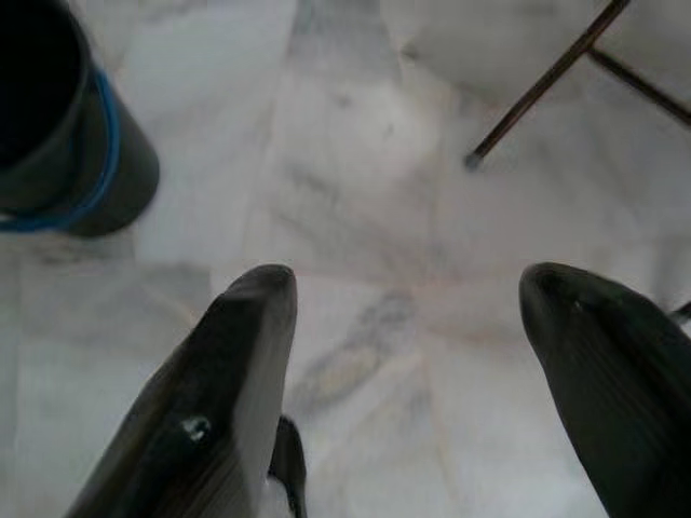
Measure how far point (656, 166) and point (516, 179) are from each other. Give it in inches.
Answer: It's about 11.6 inches.
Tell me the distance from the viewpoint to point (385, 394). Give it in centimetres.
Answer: Somewhere near 72.1 centimetres.
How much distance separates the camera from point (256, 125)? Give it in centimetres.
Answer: Roughly 82.8 centimetres from the viewpoint.
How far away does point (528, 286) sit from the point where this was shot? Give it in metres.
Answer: Approximately 0.095 metres.
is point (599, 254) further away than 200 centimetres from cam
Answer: No
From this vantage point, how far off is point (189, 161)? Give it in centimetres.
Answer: Looks like 81.3 centimetres.
